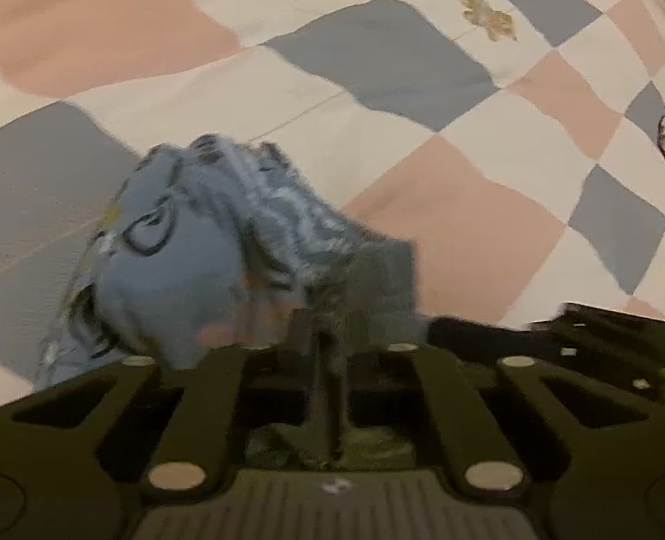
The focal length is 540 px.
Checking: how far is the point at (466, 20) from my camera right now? 42.7cm or so.
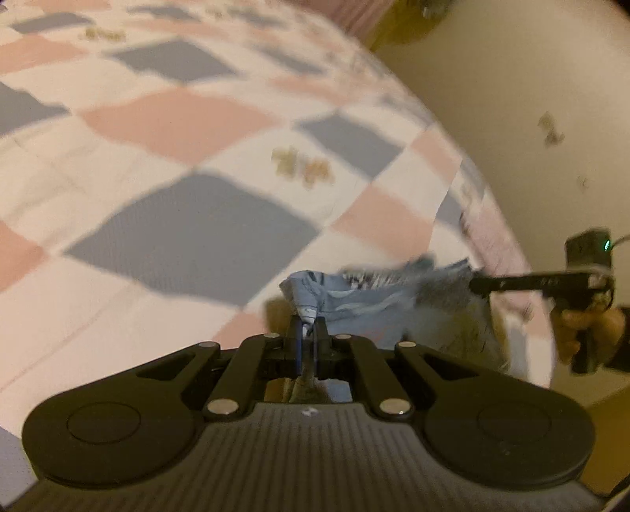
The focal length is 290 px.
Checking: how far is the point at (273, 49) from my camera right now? 47.6cm or so.
